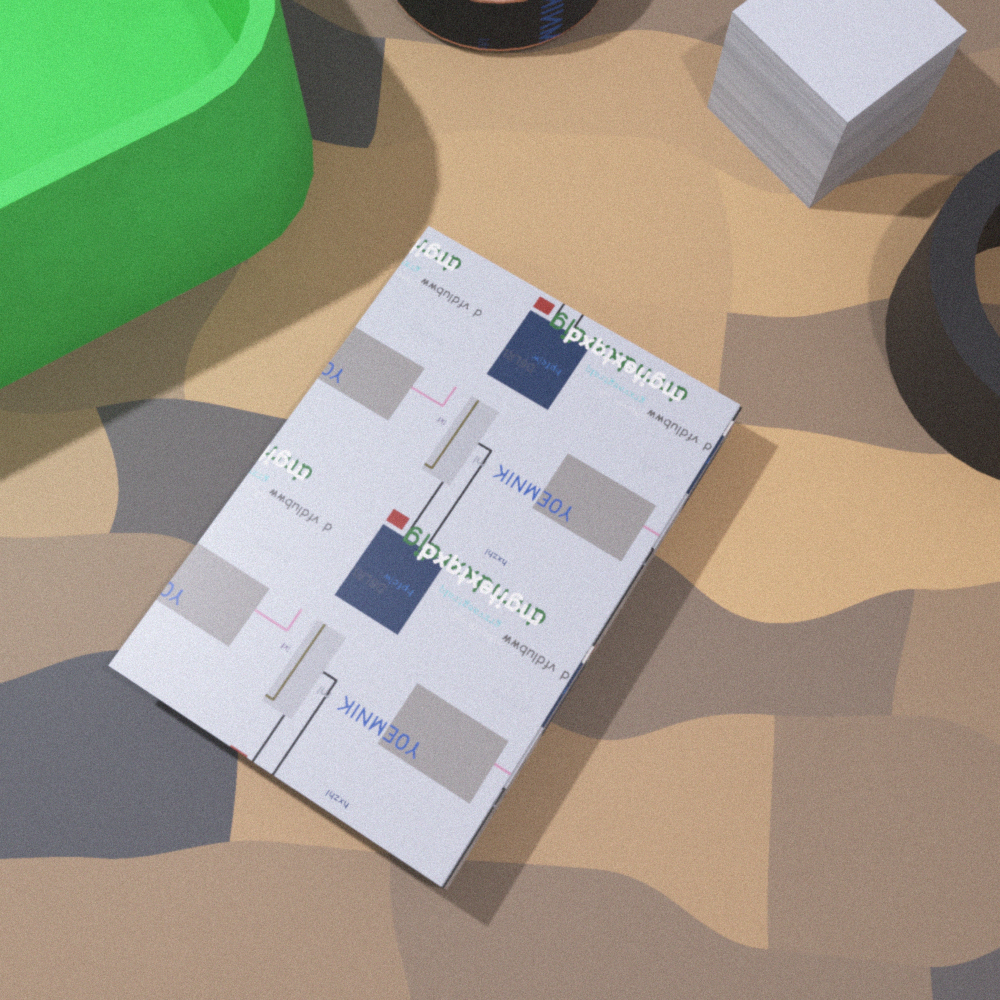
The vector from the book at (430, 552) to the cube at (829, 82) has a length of 19.3 cm.
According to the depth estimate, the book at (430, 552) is 40.0 cm from the camera.
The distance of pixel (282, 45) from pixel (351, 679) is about 18.9 cm.
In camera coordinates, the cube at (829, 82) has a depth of 41.7 cm.
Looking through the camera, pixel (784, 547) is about 42.6 cm away.
